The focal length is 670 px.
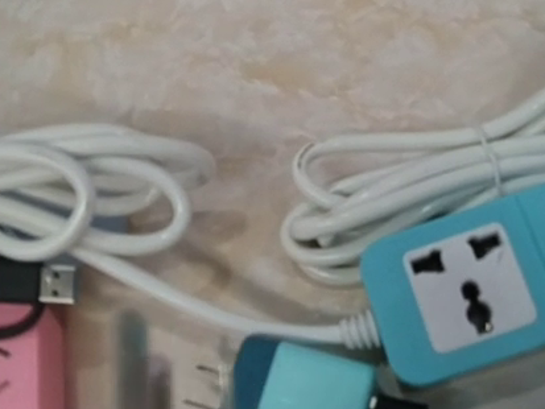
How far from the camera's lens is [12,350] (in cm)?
23.0

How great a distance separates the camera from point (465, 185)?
9.03 inches

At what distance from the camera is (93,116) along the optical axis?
31.9cm

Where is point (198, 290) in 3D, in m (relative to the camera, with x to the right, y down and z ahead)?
(-0.029, 0.034, 0.261)

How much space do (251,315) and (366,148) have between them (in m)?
0.076

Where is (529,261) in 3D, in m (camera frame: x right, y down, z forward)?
(0.080, 0.018, 0.200)

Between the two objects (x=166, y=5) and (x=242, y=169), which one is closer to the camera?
(x=242, y=169)

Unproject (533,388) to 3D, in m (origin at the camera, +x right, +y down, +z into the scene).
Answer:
(0.088, 0.063, 0.214)

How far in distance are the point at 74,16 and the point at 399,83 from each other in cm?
18.7

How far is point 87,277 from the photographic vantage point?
0.275 meters

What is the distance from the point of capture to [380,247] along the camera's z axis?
0.212 metres

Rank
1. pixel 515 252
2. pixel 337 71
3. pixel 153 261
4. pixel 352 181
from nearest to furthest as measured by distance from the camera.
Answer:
pixel 515 252 < pixel 352 181 < pixel 153 261 < pixel 337 71

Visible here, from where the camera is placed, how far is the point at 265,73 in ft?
1.012

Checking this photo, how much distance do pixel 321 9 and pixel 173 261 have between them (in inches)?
5.68

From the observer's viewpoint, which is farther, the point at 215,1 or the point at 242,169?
the point at 215,1

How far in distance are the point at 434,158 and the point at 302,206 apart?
5.2 centimetres

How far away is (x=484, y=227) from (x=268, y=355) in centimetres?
7.9

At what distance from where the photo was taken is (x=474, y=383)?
220 mm

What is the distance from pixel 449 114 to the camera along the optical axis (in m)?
0.276

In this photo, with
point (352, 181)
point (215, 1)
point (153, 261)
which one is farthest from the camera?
point (215, 1)

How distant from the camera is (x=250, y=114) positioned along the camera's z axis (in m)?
0.299

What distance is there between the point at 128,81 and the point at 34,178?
0.118 meters

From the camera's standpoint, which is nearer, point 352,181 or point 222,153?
point 352,181
